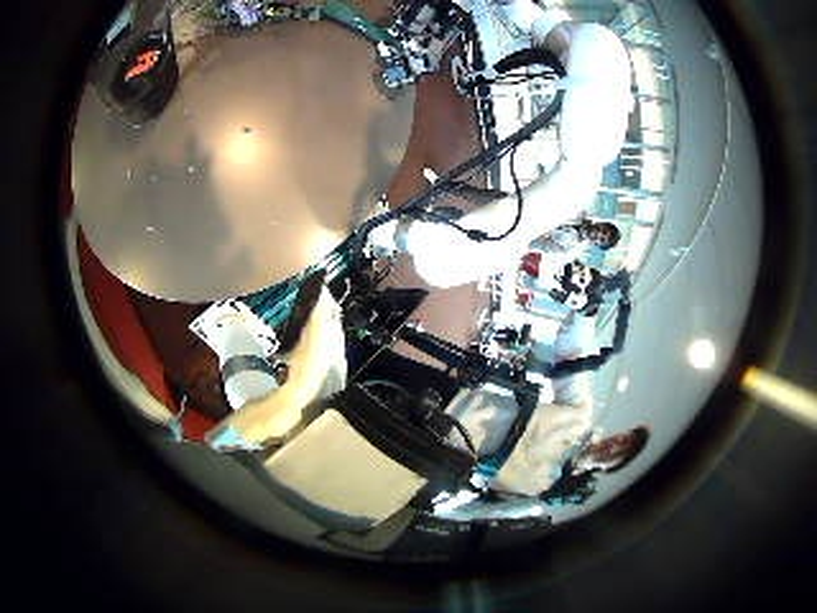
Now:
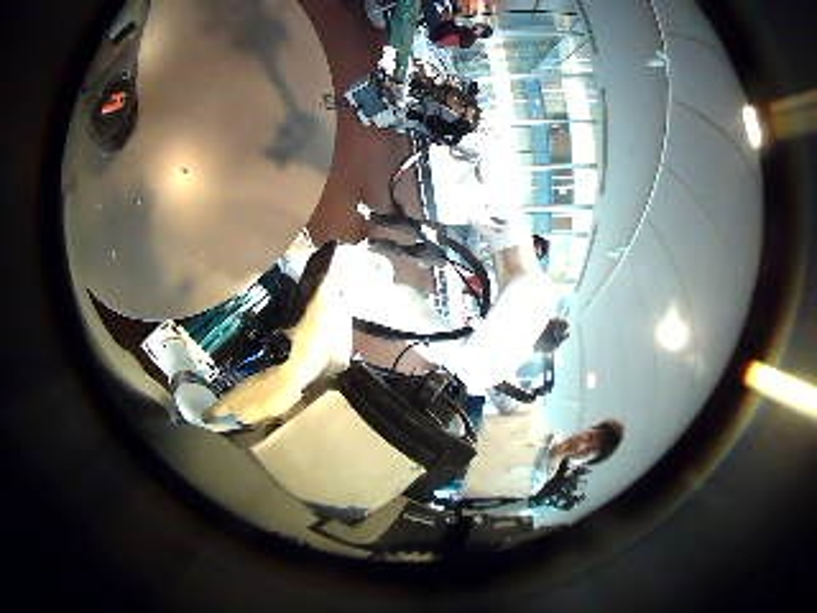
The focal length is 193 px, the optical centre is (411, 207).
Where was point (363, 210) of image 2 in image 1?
[430, 176]
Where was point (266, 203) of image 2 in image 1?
[345, 163]
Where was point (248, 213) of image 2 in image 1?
[325, 174]
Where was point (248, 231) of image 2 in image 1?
[325, 194]
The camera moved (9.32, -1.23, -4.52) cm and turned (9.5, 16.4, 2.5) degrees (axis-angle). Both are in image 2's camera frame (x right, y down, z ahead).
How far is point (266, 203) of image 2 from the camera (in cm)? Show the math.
Same point in image 1: (345, 163)
Lens distortion: too large to triangulate
Estimated depth ~ 38.4 cm
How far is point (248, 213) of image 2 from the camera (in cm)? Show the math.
Same point in image 1: (325, 174)
Lens distortion: too large to triangulate
Estimated depth ~ 34.2 cm
